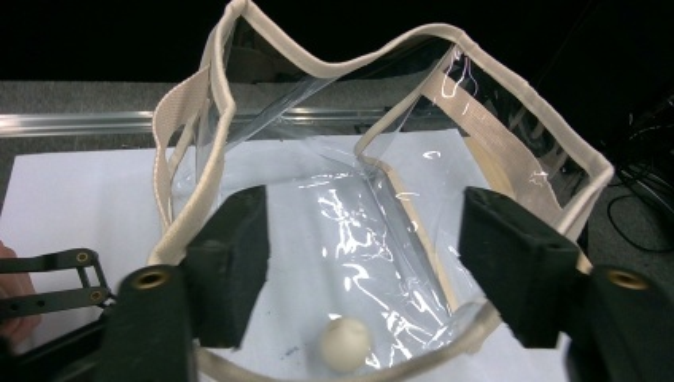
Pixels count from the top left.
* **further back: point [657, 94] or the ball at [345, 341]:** Point [657, 94].
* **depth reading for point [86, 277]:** 0.194 m.
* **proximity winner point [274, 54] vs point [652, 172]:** Point [274, 54].
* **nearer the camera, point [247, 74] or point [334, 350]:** Point [247, 74].
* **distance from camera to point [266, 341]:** 0.281 m.
